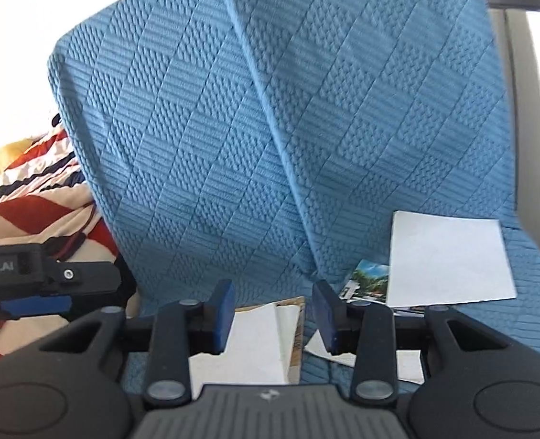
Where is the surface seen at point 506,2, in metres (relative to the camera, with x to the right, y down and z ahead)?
(0.393, -0.355, 0.404)

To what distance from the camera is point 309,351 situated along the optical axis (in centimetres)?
44.9

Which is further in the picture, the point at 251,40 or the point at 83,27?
the point at 83,27

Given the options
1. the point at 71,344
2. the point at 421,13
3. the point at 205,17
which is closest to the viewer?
the point at 71,344

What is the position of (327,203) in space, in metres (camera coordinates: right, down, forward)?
(0.082, -0.022, 0.507)

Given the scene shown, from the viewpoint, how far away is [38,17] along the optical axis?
50.77 inches

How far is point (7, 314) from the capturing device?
0.14m

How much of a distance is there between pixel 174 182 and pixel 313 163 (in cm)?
23.0

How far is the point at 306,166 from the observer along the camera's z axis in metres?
0.48

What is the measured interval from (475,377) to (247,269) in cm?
57.4

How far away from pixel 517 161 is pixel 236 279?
0.59 metres

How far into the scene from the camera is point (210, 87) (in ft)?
1.57

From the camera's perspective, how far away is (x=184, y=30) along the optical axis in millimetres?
444

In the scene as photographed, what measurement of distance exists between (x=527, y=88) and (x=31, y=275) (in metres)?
0.68

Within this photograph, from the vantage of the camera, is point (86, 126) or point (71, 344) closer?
point (71, 344)

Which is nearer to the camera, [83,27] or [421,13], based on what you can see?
[421,13]

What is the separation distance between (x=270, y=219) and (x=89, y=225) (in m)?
0.38

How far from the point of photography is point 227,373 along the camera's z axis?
16.23 inches

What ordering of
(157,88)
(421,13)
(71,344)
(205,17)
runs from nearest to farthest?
(71,344), (421,13), (205,17), (157,88)

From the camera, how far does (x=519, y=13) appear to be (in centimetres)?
38.7

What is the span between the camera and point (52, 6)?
1.27 meters

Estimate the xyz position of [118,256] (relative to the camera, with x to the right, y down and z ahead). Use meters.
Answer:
(-0.306, 0.076, 0.667)

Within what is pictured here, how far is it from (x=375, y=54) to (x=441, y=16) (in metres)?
0.12
